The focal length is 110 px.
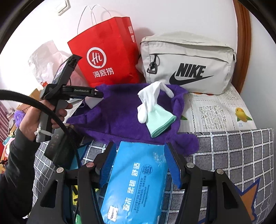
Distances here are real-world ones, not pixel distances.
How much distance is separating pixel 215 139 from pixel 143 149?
6.45 inches

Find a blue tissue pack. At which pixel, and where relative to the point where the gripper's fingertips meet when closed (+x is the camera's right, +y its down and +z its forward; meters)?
[138, 181], offset (-0.004, 0.057, 0.005)

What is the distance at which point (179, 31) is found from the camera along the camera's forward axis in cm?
25.8

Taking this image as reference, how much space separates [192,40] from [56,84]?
0.39m

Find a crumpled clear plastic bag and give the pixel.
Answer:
(47,57)

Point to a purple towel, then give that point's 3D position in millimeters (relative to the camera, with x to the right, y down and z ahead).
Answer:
(121, 117), at (-55, 1, 302)

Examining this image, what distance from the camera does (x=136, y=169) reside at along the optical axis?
147mm

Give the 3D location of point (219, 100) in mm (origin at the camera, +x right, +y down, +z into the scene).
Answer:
(262, -56, 278)

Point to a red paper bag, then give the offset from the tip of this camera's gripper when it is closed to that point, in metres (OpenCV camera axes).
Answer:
(107, 57), offset (-0.111, -0.237, 0.172)

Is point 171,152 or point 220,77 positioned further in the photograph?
point 220,77

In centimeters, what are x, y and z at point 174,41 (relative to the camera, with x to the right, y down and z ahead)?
(10.4, -22.6, 24.6)

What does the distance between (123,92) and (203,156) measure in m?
0.32

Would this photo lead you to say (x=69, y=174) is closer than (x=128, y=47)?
Yes

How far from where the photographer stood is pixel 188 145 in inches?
7.58

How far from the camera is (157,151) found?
163 millimetres

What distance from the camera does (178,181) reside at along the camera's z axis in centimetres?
6.7

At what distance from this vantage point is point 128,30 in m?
0.27

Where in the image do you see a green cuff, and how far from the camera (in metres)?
(160,121), 0.233 metres

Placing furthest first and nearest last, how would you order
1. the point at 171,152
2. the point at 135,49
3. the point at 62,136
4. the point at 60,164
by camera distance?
the point at 135,49 > the point at 62,136 > the point at 60,164 > the point at 171,152

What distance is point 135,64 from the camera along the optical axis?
350 mm

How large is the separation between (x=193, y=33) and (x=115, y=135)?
1.409 ft

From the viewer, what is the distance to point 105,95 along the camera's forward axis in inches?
15.53

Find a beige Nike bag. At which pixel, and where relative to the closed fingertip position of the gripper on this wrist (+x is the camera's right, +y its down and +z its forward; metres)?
[188, 65], offset (0.139, -0.187, 0.132)
